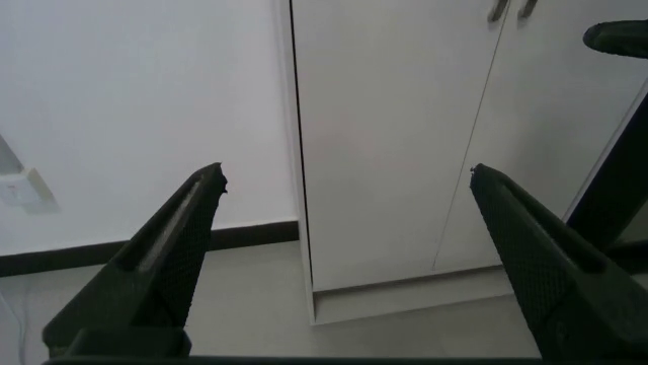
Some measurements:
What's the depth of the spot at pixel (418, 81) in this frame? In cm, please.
42.9 centimetres.
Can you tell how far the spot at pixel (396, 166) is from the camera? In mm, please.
506 millimetres.
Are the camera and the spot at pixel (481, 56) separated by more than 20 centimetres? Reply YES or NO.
YES.
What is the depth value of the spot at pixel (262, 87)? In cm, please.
68.8 centimetres.
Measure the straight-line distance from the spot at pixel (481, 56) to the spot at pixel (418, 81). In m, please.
0.086 metres.
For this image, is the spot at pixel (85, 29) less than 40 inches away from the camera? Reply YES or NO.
YES.
